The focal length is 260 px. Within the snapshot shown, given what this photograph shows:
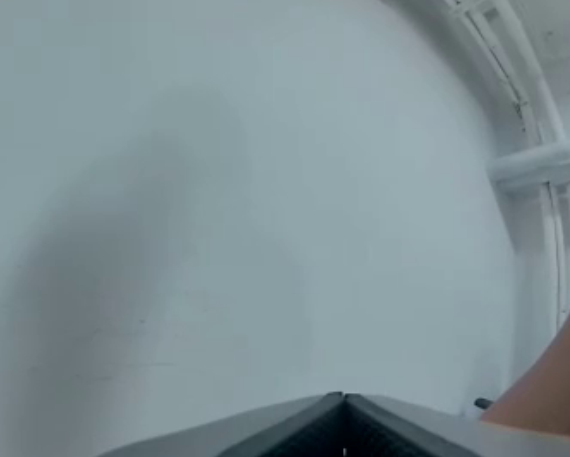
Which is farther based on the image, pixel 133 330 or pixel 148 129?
pixel 148 129

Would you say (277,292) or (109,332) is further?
(277,292)

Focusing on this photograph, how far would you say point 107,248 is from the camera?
47.7cm

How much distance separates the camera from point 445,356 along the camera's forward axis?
0.90 meters

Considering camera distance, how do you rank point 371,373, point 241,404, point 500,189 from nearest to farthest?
point 241,404 → point 371,373 → point 500,189

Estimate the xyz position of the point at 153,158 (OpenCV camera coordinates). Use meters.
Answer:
(-0.282, -0.152, 0.552)

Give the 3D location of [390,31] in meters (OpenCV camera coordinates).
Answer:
(0.485, -1.044, 1.138)

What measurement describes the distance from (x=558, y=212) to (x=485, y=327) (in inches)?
41.01

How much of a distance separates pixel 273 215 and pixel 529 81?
2193mm

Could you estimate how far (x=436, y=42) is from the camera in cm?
144.5

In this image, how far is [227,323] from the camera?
552mm

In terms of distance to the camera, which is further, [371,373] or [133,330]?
[371,373]

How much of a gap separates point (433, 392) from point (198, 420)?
927 mm

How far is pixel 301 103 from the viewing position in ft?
2.52

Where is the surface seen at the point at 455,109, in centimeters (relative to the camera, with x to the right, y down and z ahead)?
(100.8, -78.6, 134.3)

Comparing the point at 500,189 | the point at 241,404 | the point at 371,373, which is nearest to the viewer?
the point at 241,404

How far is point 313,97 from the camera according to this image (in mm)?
795

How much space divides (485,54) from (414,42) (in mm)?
567

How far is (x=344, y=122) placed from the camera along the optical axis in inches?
33.05

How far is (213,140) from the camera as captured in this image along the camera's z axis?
0.62 meters

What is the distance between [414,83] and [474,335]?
4.474ft

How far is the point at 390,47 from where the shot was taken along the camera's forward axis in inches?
43.45

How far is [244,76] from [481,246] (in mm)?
1429
